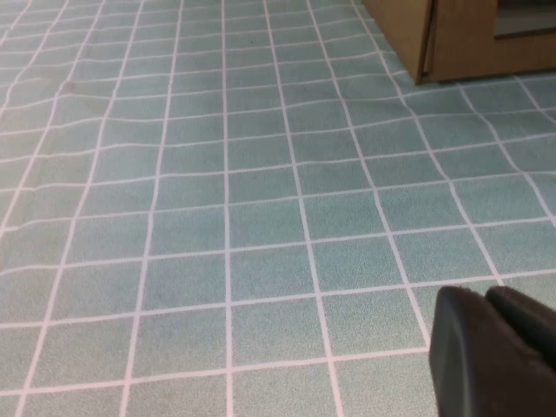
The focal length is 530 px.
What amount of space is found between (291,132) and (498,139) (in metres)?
0.14

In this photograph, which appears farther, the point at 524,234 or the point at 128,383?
the point at 524,234

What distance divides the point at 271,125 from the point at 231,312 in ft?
0.57

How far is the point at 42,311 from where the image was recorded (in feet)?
0.93

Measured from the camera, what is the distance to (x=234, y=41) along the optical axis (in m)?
0.52

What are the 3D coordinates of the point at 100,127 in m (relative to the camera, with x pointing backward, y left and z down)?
(-0.416, 0.136, -0.068)

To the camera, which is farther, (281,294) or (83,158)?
(83,158)

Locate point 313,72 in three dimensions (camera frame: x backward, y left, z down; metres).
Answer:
(-0.459, -0.034, -0.122)

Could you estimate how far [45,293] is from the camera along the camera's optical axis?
29.3cm

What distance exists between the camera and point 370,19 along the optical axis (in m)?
0.53

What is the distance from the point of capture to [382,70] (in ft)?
1.49

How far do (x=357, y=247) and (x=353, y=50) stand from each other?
0.25m

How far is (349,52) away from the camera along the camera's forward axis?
1.580 ft

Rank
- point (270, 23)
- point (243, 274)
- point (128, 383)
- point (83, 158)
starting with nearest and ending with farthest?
1. point (128, 383)
2. point (243, 274)
3. point (83, 158)
4. point (270, 23)

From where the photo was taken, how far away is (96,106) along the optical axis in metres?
0.44

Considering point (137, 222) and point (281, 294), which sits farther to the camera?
point (137, 222)

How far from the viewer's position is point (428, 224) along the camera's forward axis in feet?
1.03

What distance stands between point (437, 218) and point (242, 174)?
0.13 m

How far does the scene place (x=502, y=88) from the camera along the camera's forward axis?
16.50 inches

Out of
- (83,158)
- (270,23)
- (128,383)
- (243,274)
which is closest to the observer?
(128,383)

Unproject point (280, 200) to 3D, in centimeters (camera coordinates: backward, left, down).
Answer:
(-33.8, -0.4, -0.9)

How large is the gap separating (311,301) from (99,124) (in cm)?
24.2

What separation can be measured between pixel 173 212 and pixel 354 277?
4.86 inches
